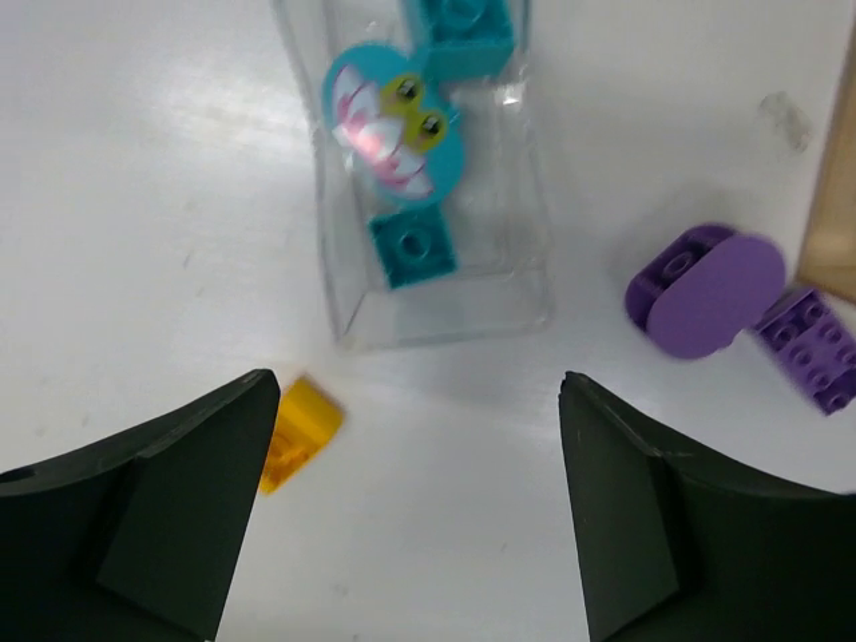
<question>how much to nudge the hand left or right for the yellow plastic brick located at (310, 417)
Report lengths in inches. Use signs: + is right.</question>
<answer>-2.0</answer>
<question>I need the distance from the fingertips to the pale teal oval lego located at (411, 177). Report lengths in inches.</question>
<answer>3.5</answer>
<question>Measured only along the gripper's pointing direction, how far away from the fingertips is the yellow plastic brick located at (310, 417)? Report lengths in inches.</question>
<answer>1.8</answer>
